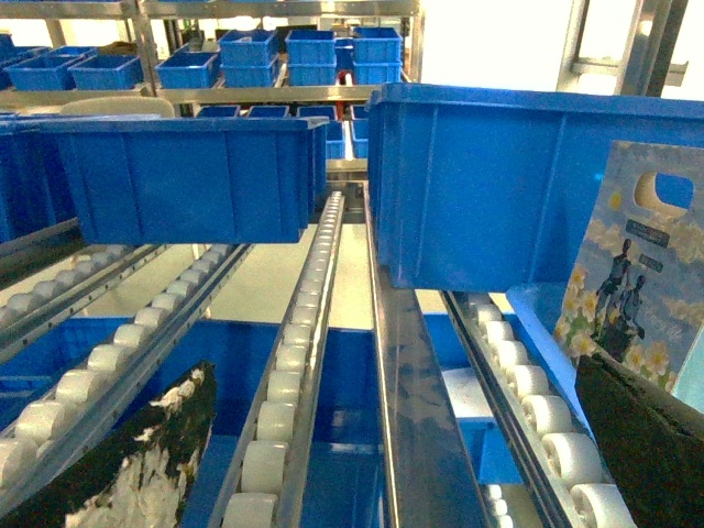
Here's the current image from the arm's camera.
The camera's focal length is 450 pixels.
Operator question: how far should I jog the arm left/right and up/down to center on the steel-framed roller conveyor seen at 298,375? Answer in a sentence.
Go 5.5 cm to the left and 16.2 cm down.
Quick check: fingertips to the steel-framed roller conveyor seen at 298,375, along the approach axis, how far? Tell me briefly.
17.1 cm.
